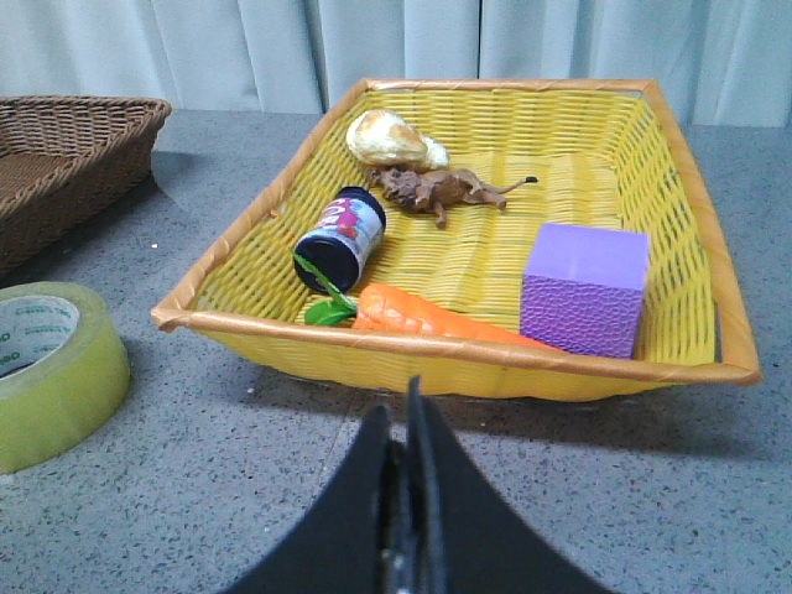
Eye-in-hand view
Suppose the tape and the textured purple block located at (x=584, y=277) swapped spots. In the image, which side of the tape would the textured purple block located at (x=584, y=277) then be on: right or left?
left
Consider two statements: the brown toy animal is to the right of the tape, and the brown toy animal is to the left of the tape. Which statement fails, the second claim or the first claim?
the second claim
Of the left or right border of the picture, which does the yellow woven basket located at (x=603, y=145) sit nearer to?
right
Sorting by position in the frame with the highest in the image listed first, which of the orange carrot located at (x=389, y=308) or the brown toy animal comes first?
the brown toy animal
If a depth image from this camera shows near things brighter, would the tape appear darker than the brown toy animal?
no
Taking x as the pixel column, increasing rightward, which object would argmin over x return: the textured purple block located at (x=584, y=277) or the orange carrot?
the orange carrot
